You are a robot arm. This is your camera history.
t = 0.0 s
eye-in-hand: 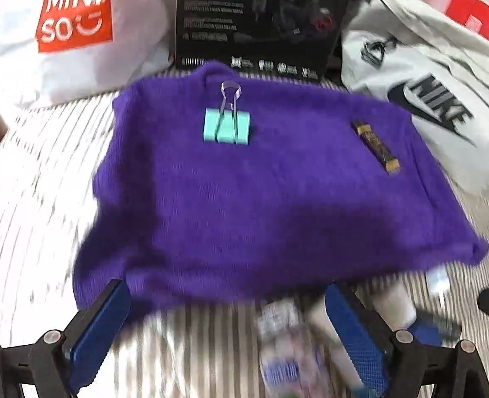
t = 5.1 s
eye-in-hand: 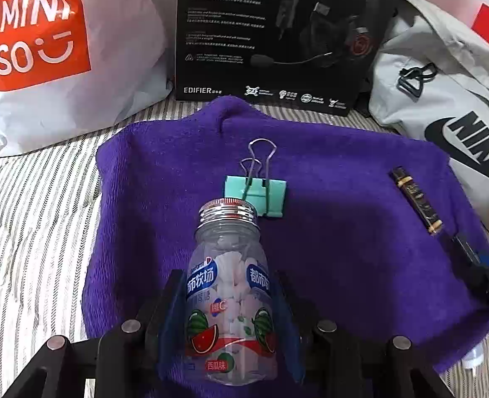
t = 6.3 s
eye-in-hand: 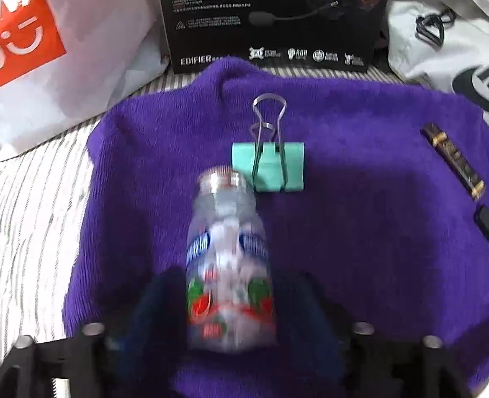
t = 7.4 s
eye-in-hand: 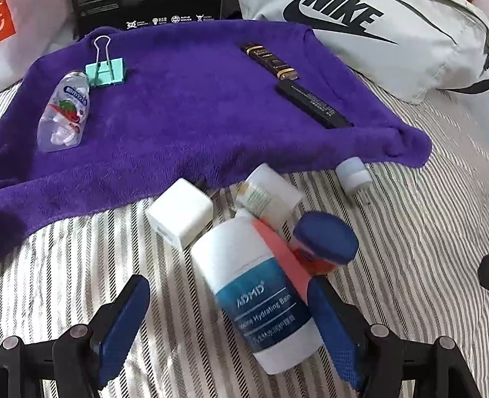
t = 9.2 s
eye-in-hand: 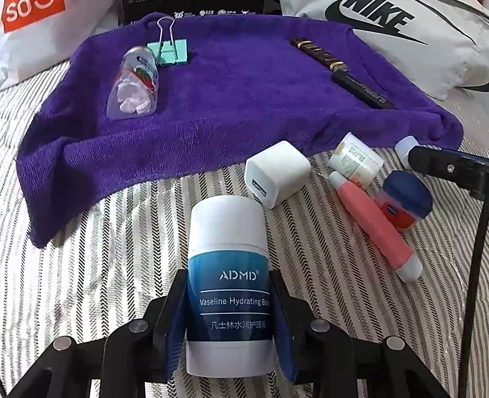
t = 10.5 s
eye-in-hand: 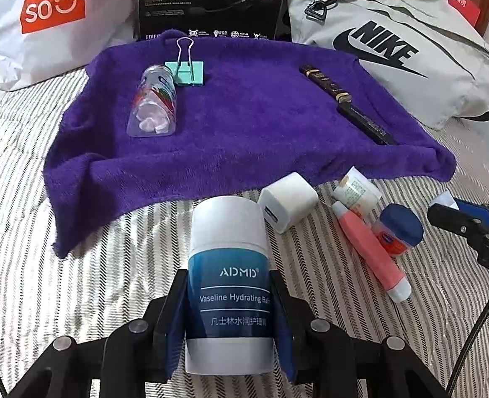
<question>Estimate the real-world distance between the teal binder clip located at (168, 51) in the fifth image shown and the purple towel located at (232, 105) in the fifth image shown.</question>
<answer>About 10.4 cm.</answer>
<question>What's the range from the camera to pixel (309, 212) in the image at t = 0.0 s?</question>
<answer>About 20.7 cm.</answer>
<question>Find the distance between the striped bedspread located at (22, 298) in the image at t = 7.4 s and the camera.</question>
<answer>About 11.2 cm.</answer>
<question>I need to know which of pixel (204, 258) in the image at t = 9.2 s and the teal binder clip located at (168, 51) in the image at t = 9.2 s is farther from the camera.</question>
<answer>The teal binder clip located at (168, 51) in the image at t = 9.2 s.</answer>
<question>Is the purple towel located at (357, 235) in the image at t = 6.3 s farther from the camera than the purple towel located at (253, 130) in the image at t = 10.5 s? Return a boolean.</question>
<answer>False</answer>
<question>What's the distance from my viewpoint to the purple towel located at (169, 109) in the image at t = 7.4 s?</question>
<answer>About 20.1 cm.</answer>
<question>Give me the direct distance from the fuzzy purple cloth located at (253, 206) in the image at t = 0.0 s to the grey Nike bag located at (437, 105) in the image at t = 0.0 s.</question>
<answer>About 28.3 cm.</answer>
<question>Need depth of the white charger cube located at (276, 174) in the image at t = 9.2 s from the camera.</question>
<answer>About 13.9 cm.</answer>
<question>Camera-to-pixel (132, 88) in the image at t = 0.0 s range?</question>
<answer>About 22.2 cm.</answer>
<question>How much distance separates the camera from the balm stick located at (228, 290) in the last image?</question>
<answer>About 9.0 cm.</answer>
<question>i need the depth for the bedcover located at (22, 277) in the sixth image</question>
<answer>About 11.9 cm.</answer>
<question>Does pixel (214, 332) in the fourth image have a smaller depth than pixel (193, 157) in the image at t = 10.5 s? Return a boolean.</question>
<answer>True</answer>
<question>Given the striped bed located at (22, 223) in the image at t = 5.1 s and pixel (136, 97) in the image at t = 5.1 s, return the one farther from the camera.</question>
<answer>Pixel (136, 97) in the image at t = 5.1 s.</answer>
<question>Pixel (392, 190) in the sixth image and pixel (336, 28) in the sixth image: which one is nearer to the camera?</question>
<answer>Pixel (392, 190) in the sixth image.</answer>
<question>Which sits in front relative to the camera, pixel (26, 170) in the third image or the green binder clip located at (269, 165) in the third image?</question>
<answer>The green binder clip located at (269, 165) in the third image.</answer>
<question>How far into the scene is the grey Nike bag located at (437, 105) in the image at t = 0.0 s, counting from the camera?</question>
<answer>About 24.9 cm.</answer>
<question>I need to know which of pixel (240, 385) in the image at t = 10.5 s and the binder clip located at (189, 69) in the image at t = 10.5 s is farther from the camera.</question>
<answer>The binder clip located at (189, 69) in the image at t = 10.5 s.</answer>
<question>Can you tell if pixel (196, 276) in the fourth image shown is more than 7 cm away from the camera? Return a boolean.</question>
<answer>True</answer>
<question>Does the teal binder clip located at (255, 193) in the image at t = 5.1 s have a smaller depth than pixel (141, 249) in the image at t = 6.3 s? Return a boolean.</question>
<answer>False</answer>
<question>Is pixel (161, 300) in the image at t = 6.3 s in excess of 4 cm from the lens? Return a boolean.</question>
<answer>True</answer>
